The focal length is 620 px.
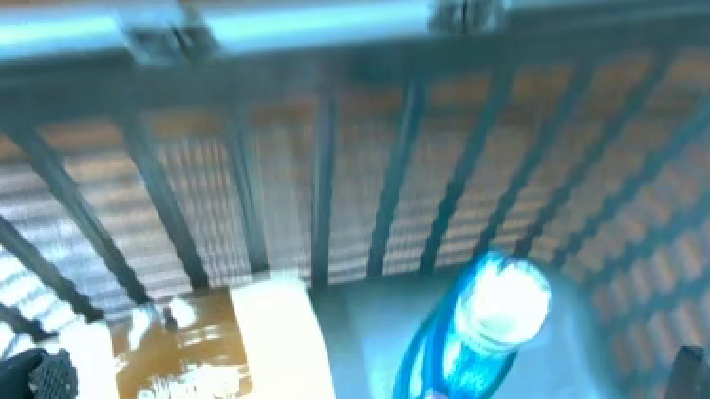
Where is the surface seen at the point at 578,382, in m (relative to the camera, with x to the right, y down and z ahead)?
(0.146, 0.120, 0.407)

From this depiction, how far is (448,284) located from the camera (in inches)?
16.77

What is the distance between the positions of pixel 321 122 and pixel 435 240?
0.507 ft

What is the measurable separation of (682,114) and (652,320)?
0.137 m

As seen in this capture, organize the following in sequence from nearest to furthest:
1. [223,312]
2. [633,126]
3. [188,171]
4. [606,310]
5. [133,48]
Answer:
1. [133,48]
2. [188,171]
3. [633,126]
4. [223,312]
5. [606,310]

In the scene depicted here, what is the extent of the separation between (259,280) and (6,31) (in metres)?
0.215

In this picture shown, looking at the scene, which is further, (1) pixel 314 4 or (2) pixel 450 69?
(2) pixel 450 69

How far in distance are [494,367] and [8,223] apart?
0.746 feet

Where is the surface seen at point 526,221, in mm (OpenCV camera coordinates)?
(106, 13, 379)

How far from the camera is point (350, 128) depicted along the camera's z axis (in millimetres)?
258

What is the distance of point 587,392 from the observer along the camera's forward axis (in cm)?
40.5

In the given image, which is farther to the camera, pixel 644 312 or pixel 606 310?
pixel 606 310

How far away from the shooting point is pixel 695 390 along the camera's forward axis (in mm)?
88

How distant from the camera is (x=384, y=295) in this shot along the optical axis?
0.419 meters

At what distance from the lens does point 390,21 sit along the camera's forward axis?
8.25 inches

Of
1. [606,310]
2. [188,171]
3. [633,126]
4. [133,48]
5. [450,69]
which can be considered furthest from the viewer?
[606,310]

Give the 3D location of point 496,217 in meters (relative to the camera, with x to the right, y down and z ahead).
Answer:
(0.084, 0.010, 0.366)

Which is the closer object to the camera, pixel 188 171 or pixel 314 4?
pixel 314 4

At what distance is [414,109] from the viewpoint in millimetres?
254

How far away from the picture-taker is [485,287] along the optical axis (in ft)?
0.834

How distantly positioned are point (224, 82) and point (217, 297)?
173 millimetres

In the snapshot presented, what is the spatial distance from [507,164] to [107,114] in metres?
0.190

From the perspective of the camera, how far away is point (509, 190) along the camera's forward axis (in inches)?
13.33
